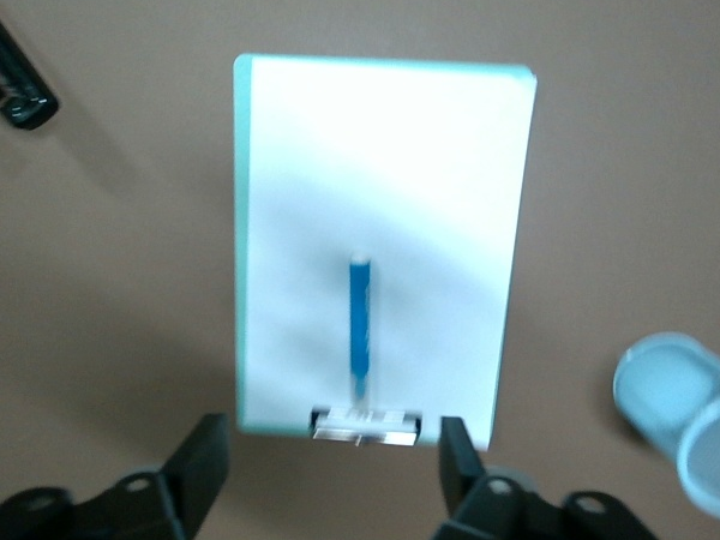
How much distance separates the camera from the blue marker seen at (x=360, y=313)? Approx. 37.6 centimetres
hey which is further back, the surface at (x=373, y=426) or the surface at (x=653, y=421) The surface at (x=373, y=426)
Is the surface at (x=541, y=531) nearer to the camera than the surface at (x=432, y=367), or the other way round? The surface at (x=541, y=531)
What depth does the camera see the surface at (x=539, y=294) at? Approx. 37.4 centimetres
